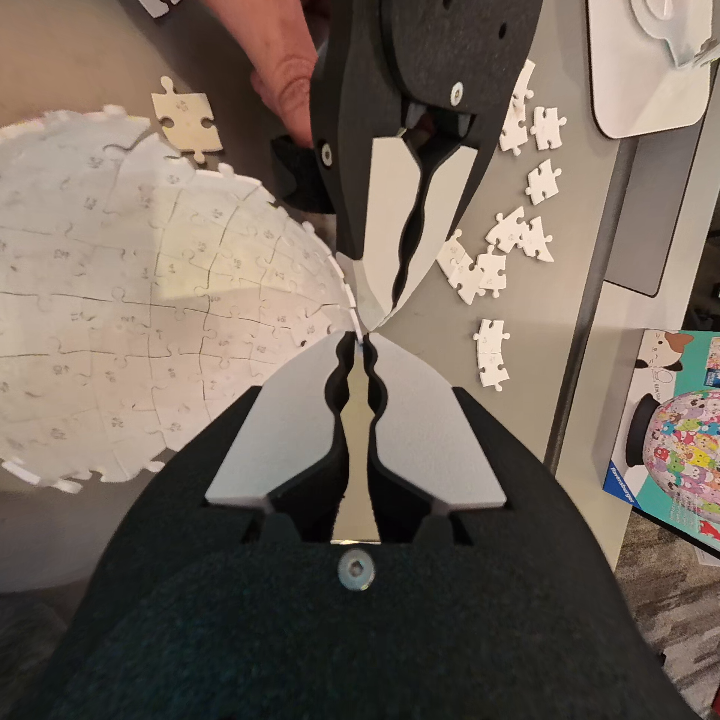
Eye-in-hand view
Please tell me the depth of the puzzle box at (678, 428) as seen from the camera. Answer in cm. No need to be exact.

30

Report the depth value at the spot at (78, 470). Answer in cm. No need to be exact.

11

Work out how far the spot at (557, 228) is from the puzzle box at (678, 428). Answer in cm. No need to be exact.

24

From the spot at (78, 470), how far is the spot at (173, 311), in cm? No need to be exact.

9

what is distance of the spot at (644, 548) to the camera
Answer in cm. No need to be exact.

172

Camera-wise, the spot at (312, 149) or the spot at (557, 228), which is closer?

spot at (312, 149)

Tell me the distance between the camera and the spot at (593, 83). Answer in cm. No need to be exact.

25

Give me the depth of the spot at (173, 311). Answer in cm. No need to be exact.

16

